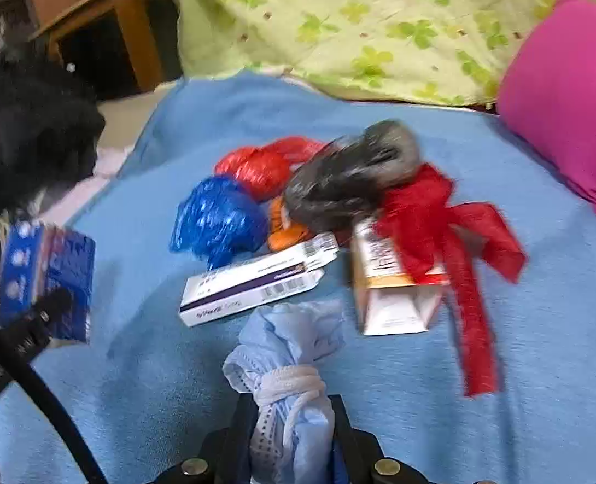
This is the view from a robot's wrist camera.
From the lens, the point at (468, 103) is about 0.68m away.
From the lens, the point at (493, 232) is about 0.22m away.
From the lens, the point at (340, 453) is about 0.07m away.
From the lens, the point at (46, 320) is about 0.16m away.
